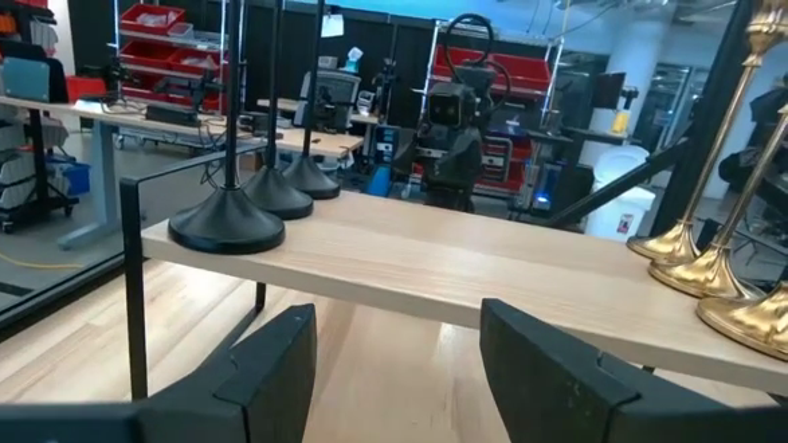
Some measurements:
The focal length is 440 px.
Along the gripper's pointing direction, how far is the fingertip plane from the brass candle stick holder at pixel x=670, y=249?
Answer: Roughly 9 inches.
Side of the brass candle stick holder at pixel x=670, y=249 with respect to the end effector: left or right?
Answer: Right, that's it.
